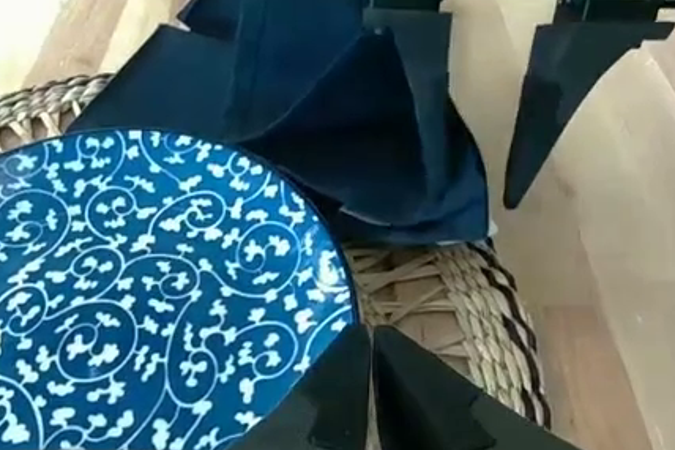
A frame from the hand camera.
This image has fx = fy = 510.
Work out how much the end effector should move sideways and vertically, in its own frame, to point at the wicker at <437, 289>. Move the gripper 4.1 centimetres right and 3.3 centimetres down.
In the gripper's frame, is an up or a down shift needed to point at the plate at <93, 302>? For pointing at the plate at <93, 302>, the required vertical shift in the end effector's frame is down.
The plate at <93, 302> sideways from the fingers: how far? Roughly 10.4 centimetres left for the plate at <93, 302>.
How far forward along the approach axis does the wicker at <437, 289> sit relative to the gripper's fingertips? 11.0 centimetres from the fingertips.
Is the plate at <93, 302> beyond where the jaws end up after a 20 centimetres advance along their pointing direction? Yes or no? no
